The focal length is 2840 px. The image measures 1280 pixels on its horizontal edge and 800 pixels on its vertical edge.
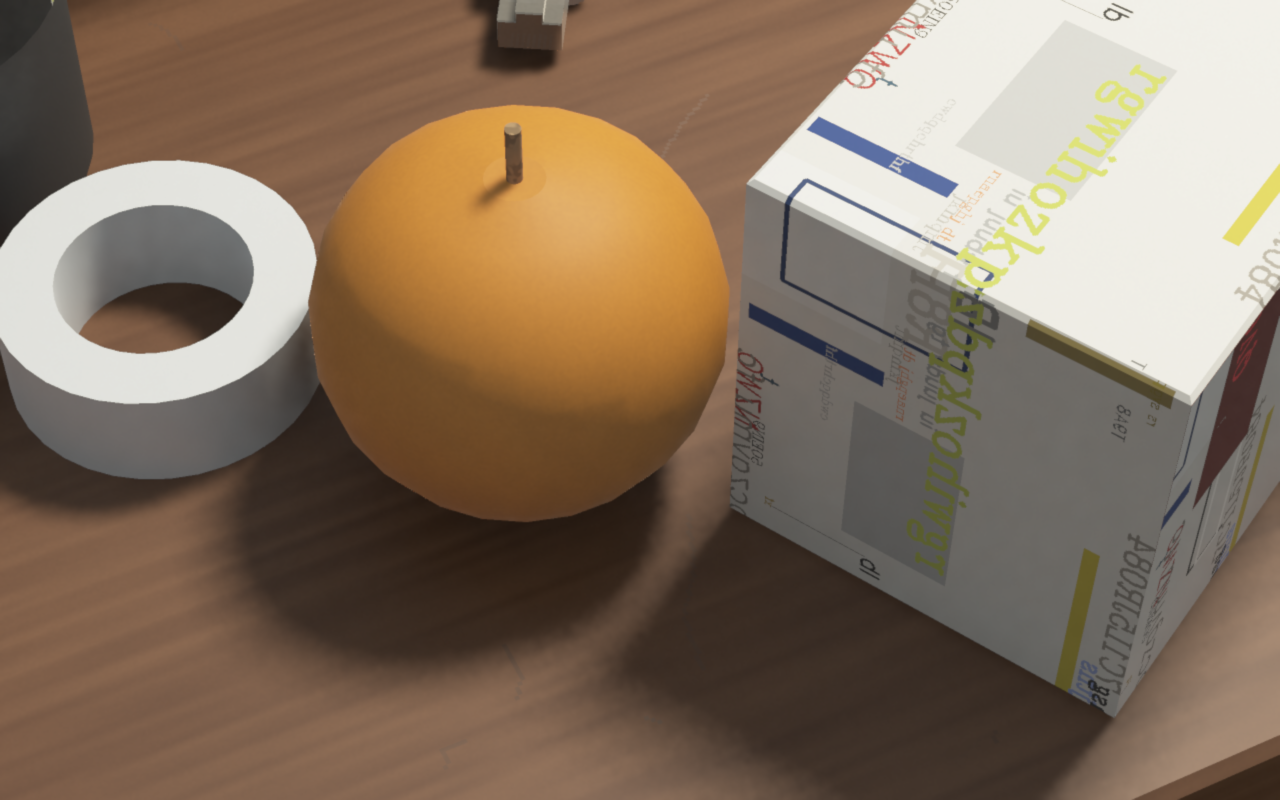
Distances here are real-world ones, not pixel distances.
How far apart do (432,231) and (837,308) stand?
60 mm

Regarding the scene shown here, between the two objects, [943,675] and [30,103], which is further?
[30,103]

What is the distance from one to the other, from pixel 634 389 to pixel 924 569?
5.4 cm

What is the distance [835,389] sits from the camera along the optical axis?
0.411m

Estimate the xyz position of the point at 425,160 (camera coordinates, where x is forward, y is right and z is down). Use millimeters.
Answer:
(418, -32, -35)

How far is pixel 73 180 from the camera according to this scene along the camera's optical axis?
0.489 m

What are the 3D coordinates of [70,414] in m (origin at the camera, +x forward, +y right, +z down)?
(0.444, -0.089, 0.002)

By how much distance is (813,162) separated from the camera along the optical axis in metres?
0.393

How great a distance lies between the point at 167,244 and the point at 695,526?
10.1 centimetres

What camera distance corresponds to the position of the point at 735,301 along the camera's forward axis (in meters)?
0.477

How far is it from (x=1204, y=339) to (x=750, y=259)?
6.6 centimetres

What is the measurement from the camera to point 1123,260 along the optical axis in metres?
0.382

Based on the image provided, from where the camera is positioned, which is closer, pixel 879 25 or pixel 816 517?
pixel 816 517

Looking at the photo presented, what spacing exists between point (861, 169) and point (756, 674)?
0.273 ft

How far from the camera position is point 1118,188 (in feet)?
1.281

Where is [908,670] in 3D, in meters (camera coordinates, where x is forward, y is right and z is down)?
(0.430, 0.041, 0.041)

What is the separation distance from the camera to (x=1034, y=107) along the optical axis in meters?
0.400

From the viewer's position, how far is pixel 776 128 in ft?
1.650

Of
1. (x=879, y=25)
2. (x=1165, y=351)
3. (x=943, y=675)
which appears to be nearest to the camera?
(x=1165, y=351)

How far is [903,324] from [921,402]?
0.015m

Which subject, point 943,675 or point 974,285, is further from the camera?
point 943,675

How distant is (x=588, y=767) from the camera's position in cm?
41.9

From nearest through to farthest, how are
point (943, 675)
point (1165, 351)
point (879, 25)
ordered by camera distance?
point (1165, 351)
point (943, 675)
point (879, 25)
